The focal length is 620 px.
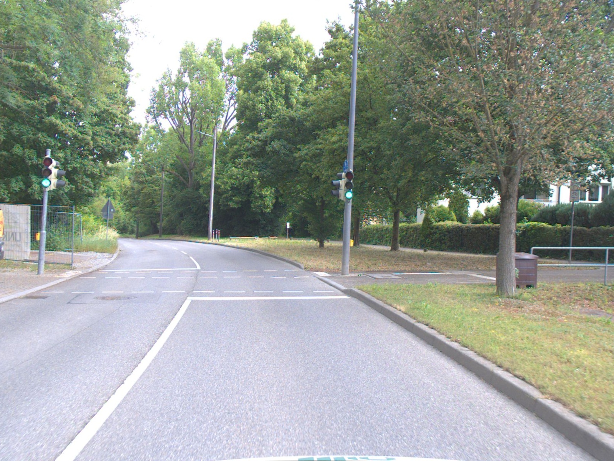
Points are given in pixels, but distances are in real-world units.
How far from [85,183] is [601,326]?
26114mm

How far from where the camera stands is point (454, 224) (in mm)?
35890

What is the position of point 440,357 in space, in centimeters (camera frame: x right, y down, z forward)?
(161, 146, 744)

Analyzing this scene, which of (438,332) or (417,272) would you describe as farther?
(417,272)

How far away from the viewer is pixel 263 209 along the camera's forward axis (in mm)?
57763

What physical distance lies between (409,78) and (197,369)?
7098 mm

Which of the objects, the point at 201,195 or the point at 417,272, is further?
the point at 201,195

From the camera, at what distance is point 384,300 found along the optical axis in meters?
11.9

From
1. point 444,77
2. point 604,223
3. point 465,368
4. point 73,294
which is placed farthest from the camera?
point 604,223

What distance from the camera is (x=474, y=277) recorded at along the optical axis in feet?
59.7

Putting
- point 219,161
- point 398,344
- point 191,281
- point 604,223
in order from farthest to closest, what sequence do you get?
point 219,161
point 604,223
point 191,281
point 398,344

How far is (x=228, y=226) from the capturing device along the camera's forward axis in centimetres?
6694

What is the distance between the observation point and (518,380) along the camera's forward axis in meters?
5.81

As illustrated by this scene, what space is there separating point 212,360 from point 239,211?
55.7 m

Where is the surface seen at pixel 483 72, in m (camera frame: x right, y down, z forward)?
(2.83, -2.42, 9.89)

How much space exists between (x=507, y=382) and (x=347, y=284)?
10.6 m

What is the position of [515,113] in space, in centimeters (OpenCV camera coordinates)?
(330, -177, 976)

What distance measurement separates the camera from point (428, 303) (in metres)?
10.8

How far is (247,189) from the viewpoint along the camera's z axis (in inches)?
2455

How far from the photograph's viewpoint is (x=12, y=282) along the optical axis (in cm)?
1576

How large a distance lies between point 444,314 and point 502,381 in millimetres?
3557

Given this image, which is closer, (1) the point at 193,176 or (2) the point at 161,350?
(2) the point at 161,350

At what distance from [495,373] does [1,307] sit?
9.25 metres
